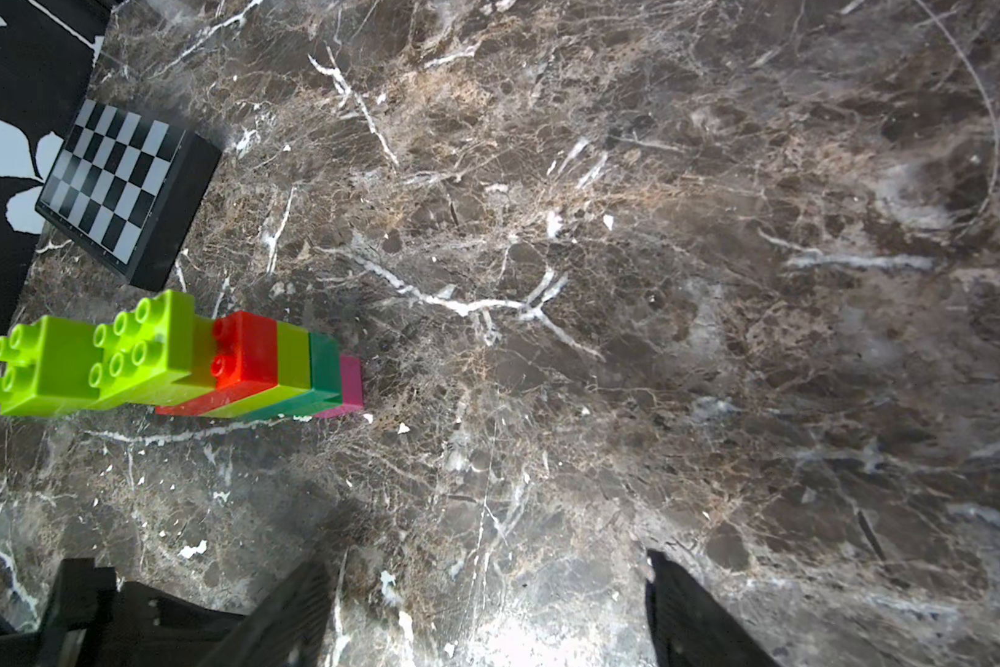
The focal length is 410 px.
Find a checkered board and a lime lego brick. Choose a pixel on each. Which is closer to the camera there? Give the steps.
Checkered board: at (118, 186), depth ≈ 41.5 cm
Lime lego brick: at (48, 353), depth ≈ 16.2 cm
Compare the depths: 16.2 < 41.5
Closer to the camera: lime lego brick
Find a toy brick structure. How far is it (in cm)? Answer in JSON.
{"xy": [249, 366], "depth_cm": 18.5}
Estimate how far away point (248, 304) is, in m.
0.340
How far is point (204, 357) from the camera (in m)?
0.178
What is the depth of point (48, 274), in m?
0.516
